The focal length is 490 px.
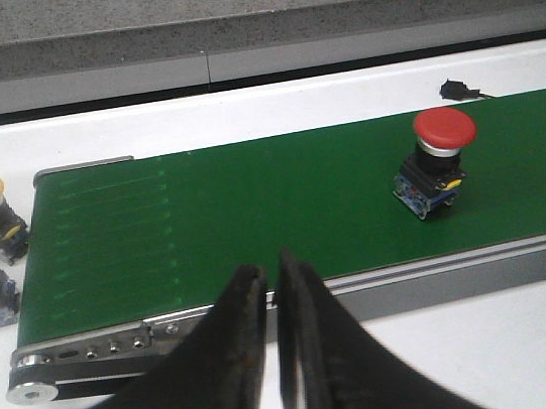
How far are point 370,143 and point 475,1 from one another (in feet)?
0.929

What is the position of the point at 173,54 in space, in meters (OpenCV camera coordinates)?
(-0.109, -0.164, 0.535)

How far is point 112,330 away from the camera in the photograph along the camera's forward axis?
0.312 meters

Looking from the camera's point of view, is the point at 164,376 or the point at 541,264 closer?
the point at 164,376

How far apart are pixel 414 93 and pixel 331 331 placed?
0.536 m

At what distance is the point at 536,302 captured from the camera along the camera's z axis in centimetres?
39.5

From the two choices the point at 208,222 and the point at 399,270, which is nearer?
the point at 399,270

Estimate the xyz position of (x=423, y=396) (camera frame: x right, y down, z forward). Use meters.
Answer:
(0.020, 0.025, 0.067)

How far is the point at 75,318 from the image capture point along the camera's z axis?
1.041ft

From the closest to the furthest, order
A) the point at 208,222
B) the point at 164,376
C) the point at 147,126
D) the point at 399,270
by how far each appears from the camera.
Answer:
the point at 164,376 → the point at 399,270 → the point at 208,222 → the point at 147,126

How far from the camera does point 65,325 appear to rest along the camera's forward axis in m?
0.314

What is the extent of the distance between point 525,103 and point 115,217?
36.7 centimetres

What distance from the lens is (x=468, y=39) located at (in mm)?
626

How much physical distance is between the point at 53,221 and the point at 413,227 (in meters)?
0.265

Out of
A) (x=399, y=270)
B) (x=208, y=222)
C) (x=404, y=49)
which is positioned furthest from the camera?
(x=404, y=49)

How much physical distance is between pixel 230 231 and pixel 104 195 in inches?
4.18

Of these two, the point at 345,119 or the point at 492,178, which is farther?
the point at 345,119

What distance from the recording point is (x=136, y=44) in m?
0.514

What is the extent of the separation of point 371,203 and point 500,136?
0.137 meters

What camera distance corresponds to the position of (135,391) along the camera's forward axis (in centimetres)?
6.7

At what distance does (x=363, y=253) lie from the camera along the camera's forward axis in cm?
34.7

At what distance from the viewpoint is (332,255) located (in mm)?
346

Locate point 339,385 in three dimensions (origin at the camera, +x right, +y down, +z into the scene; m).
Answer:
(0.009, 0.025, 0.069)
